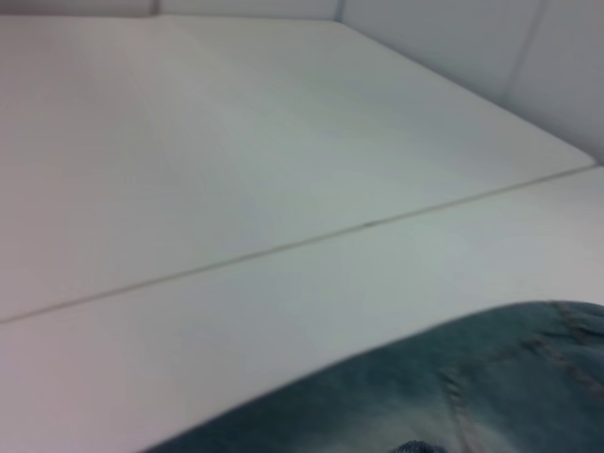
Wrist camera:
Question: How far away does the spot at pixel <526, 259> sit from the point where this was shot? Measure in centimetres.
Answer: That's 55.0 cm.

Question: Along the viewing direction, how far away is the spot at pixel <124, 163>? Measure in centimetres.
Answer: Somewhere near 53.5 cm.

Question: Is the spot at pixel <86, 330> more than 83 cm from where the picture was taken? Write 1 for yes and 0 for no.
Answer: 0

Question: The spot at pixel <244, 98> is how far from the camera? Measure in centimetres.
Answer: That's 73.8 cm.

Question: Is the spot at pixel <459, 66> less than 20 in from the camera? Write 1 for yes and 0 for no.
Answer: 0

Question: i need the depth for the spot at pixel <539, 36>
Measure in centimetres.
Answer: 90.0 cm or so.

